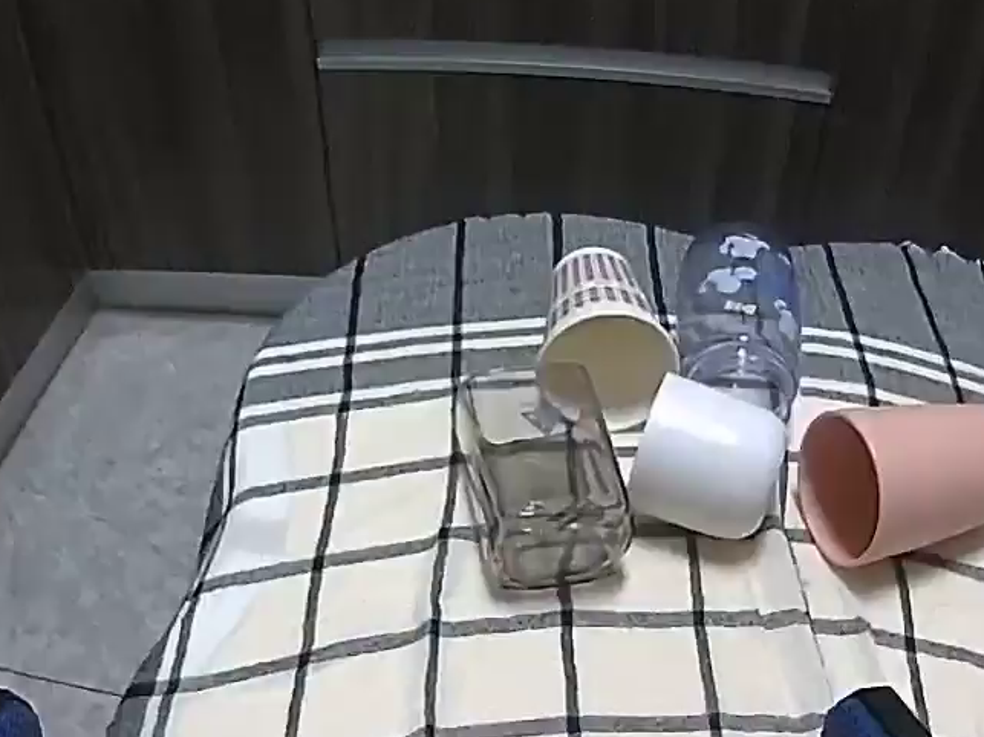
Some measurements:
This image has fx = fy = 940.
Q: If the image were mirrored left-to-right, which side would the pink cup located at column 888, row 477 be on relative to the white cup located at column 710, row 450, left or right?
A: left
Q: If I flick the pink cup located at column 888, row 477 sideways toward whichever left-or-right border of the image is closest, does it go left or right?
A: right
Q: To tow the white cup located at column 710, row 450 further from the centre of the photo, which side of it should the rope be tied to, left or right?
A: right
